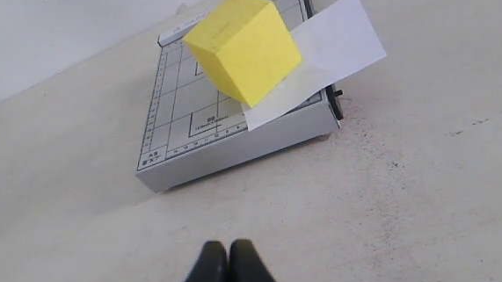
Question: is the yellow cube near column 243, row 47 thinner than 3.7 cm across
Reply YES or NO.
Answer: NO

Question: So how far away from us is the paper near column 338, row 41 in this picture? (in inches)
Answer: 13.8 in

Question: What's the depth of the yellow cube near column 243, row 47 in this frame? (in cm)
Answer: 33.1 cm

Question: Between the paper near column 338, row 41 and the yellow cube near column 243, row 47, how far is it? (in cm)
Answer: 8.0 cm

